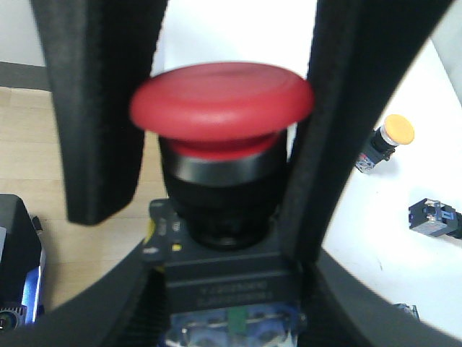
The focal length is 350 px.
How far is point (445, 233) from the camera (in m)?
0.43
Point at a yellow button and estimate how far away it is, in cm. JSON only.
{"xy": [398, 128], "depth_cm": 39.7}
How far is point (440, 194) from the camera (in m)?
0.48
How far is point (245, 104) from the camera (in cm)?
6.3
